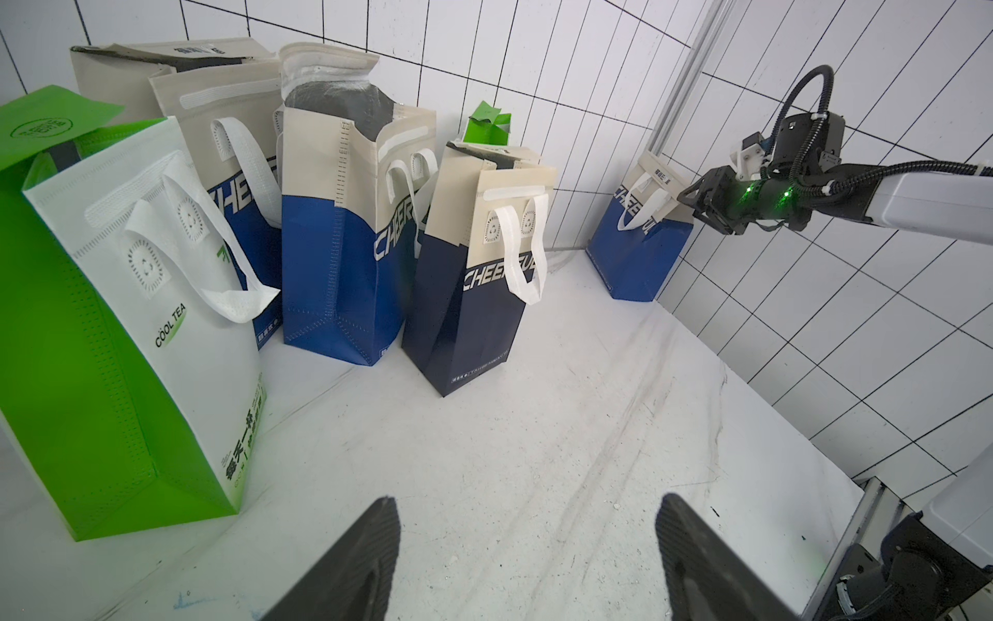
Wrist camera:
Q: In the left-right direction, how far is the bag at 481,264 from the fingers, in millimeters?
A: 33 to the left
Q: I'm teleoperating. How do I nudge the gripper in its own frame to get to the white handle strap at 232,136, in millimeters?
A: 257 to the left; 78 up; 290 forward
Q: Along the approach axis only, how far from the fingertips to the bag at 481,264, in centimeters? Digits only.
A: 28.6
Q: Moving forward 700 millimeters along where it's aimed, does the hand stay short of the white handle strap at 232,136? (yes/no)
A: No.
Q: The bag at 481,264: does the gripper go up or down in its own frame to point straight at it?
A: down
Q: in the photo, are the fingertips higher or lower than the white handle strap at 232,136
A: Lower.
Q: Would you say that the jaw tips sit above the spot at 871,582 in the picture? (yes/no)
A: Yes.
